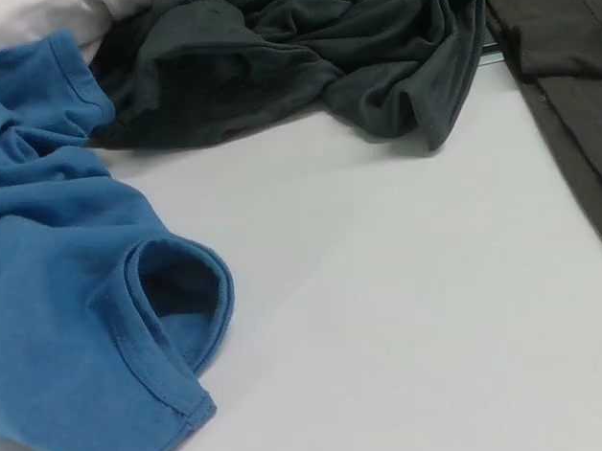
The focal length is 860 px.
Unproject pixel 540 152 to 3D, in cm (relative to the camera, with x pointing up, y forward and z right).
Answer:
(3.8, 43.7, 12.3)

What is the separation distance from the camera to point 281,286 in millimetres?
396

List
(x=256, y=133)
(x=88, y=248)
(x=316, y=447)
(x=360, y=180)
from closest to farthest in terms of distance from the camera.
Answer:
(x=316, y=447) → (x=88, y=248) → (x=360, y=180) → (x=256, y=133)

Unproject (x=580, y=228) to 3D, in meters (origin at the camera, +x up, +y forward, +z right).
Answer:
(-0.001, 0.382, 0.126)

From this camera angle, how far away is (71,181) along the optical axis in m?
0.428

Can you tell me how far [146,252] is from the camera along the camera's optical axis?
371mm

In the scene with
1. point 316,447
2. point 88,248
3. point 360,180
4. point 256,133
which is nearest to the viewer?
point 316,447

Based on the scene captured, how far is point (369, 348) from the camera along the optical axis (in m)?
0.351

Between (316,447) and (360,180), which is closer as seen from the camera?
(316,447)

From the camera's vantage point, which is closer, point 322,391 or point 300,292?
point 322,391

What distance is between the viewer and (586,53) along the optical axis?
0.501m

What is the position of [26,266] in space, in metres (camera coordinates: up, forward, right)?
(-0.016, 0.363, -0.111)

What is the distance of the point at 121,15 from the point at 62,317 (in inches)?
9.90

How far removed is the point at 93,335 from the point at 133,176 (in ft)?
0.546

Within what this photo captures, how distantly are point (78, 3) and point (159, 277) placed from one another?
0.219 meters

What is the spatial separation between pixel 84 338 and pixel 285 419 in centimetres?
8.7

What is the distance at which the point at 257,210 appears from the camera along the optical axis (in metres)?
0.451

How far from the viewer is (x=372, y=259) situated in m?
0.398

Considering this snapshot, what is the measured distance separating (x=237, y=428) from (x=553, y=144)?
223 millimetres

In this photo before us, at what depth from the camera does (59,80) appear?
0.500m

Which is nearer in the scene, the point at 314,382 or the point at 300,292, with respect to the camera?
the point at 314,382

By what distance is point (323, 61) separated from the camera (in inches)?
20.46

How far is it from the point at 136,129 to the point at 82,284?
0.555 feet
